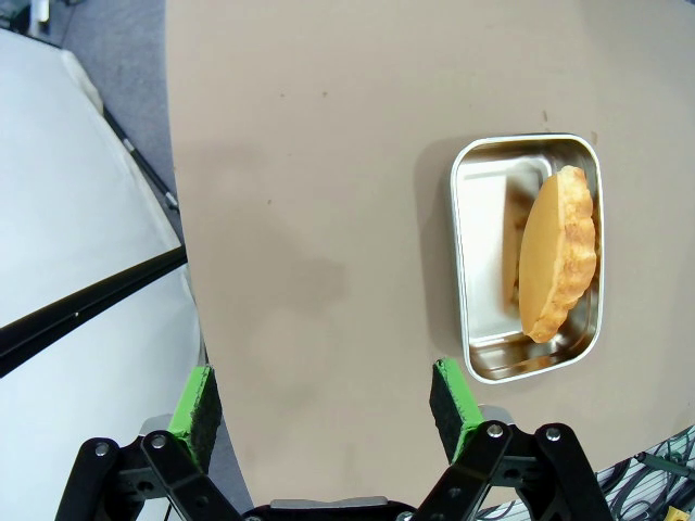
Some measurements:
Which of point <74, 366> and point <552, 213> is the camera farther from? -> Point <74, 366>
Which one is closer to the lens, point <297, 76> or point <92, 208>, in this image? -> Point <297, 76>
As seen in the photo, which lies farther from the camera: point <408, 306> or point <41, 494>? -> Point <41, 494>
